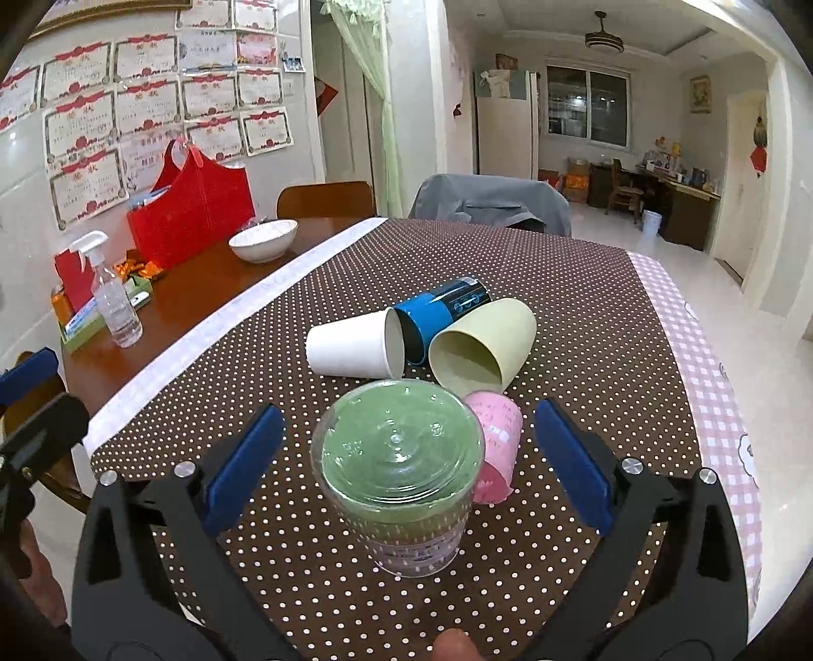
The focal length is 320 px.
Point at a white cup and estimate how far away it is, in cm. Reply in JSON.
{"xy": [356, 347], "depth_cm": 29.1}
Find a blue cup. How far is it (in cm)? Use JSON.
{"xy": [425, 315], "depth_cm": 31.1}
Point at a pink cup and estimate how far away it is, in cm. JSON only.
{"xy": [498, 414], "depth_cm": 21.0}
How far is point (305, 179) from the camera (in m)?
1.46
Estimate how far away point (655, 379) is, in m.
0.28
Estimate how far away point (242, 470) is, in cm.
7.5
